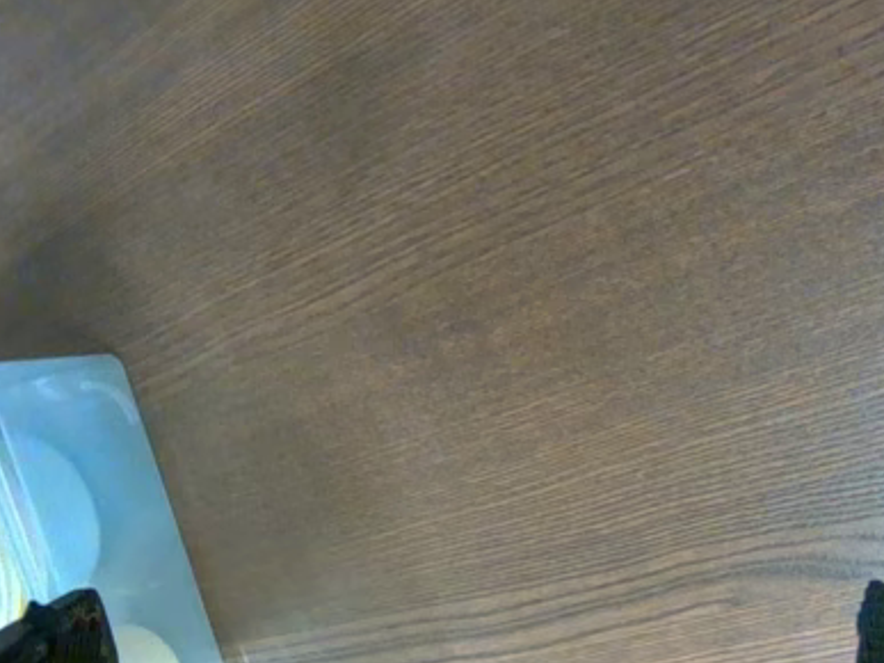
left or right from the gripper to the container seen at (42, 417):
Left
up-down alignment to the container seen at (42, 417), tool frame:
Down by 90 mm
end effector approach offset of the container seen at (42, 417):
216 mm
